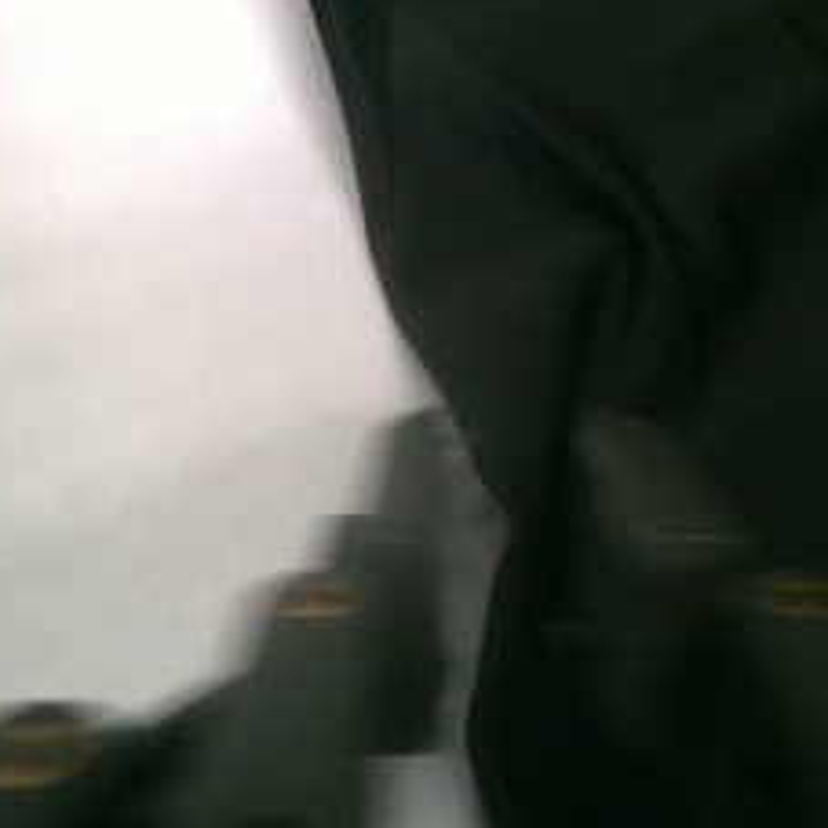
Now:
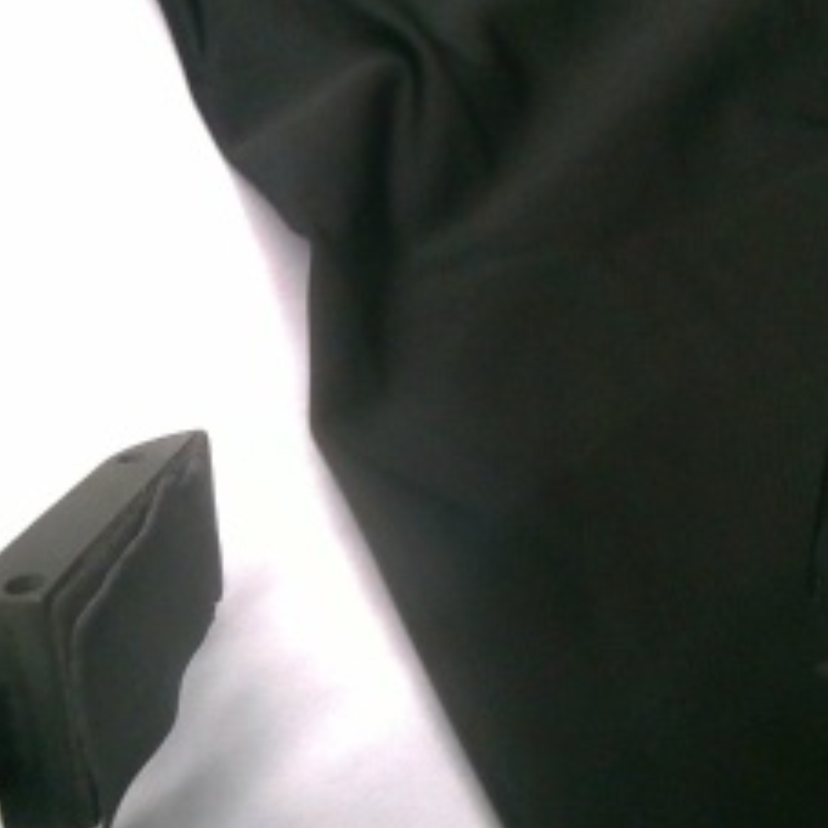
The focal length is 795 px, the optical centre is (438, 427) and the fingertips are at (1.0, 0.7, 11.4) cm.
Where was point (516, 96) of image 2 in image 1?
[742, 297]
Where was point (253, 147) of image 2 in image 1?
[434, 321]
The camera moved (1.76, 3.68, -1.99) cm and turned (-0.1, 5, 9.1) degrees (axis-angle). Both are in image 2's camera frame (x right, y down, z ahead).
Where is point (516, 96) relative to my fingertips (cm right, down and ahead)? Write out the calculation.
Match in image 1: (742, 297)
Lens distortion: small
With the camera's turn undone = (742, 297) rotated by (0.1, -5, -9.1) degrees = (642, 259)
Disparity in y = 259 - 96 = 163 px
Pixels from centre = 259 - 427 = -168 px
Depth = (focal length × move down - pixels from centre × move ahead) / disparity = (795 × 3.68 - (-168) × (-1.99)) / 163 = (2925.6 - 334.32) / 163 = 2591.28 / 163 = 15.9 cm
Right of the camera = (x - centre x) × depth / focal length = (516 - 438) × 15.9 / 795 = 1.6 cm
Down from the camera = (y - centre y) × depth / focal length = (96 - 427) × 15.9 / 795 = -6.6 cm
Offset = (right, down, depth) - fingertips = (1.6, -6.6, 15.9) - (1.0, 0.7, 11.4) = (0.6, -7.3, 4.5) cm
Between the fingers? no
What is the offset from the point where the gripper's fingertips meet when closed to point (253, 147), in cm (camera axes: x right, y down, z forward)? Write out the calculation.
Match in image 1: (434, 321)
Lens distortion: small
With the camera's turn undone = (434, 321) rotated by (0.1, -5, -9.1) degrees = (348, 327)
Disparity in y = 327 - 147 = 180 px
Pixels from centre = 327 - 427 = -100 px
Depth = (focal length × move down - pixels from centre × move ahead) / disparity = (795 × 3.68 - (-100) × (-1.99)) / 180 = (2925.6 - 199) / 180 = 2726.6 / 180 = 15.1 cm
Right of the camera = (x - centre x) × depth / focal length = (253 - 438) × 15.1 / 795 = -3.5 cm
Down from the camera = (y - centre y) × depth / focal length = (147 - 427) × 15.1 / 795 = -5.3 cm
Offset = (right, down, depth) - fingertips = (-3.5, -5.3, 15.1) - (1.0, 0.7, 11.4) = (-4.5, -6.0, 3.7) cm
Between the fingers? no
